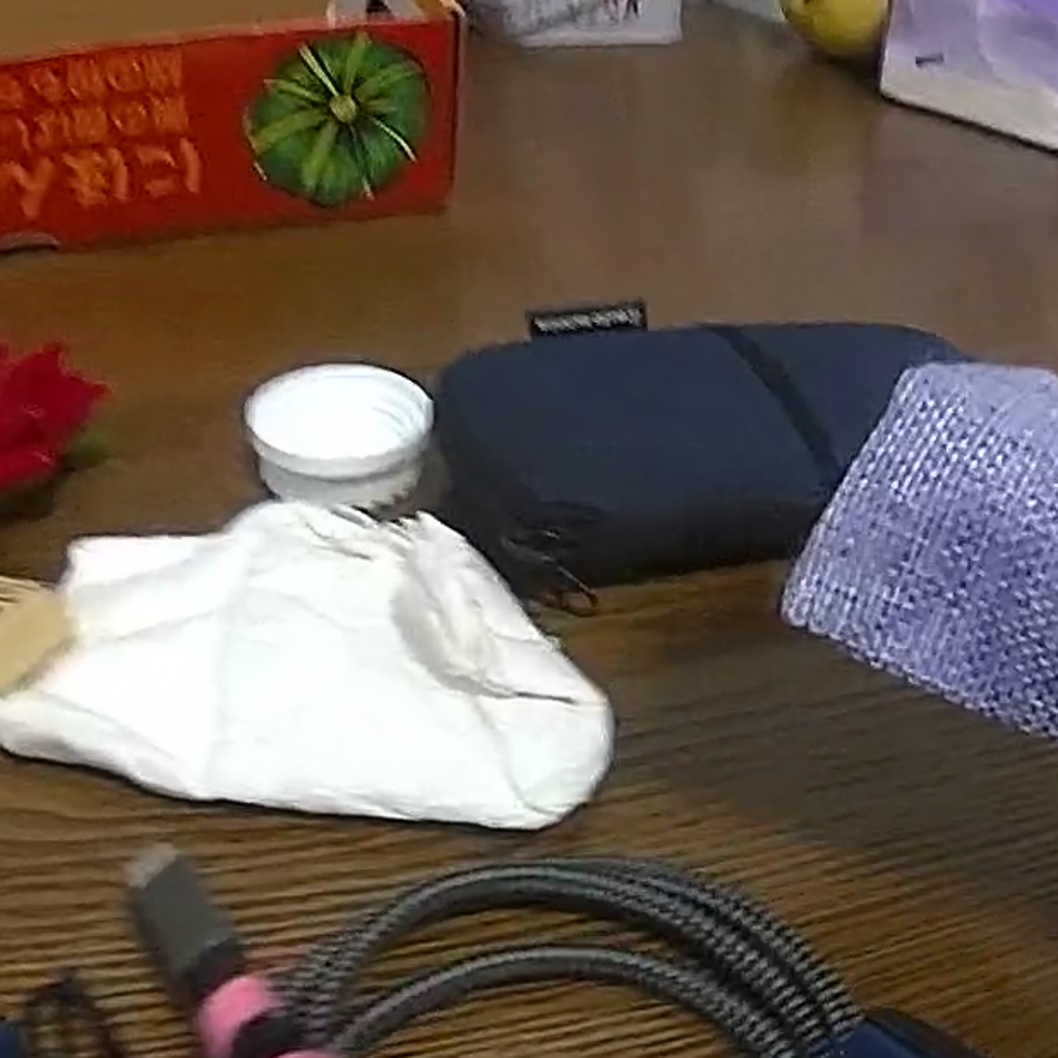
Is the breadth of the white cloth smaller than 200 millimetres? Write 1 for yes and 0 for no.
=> 1
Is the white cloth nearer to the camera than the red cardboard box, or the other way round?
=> The white cloth
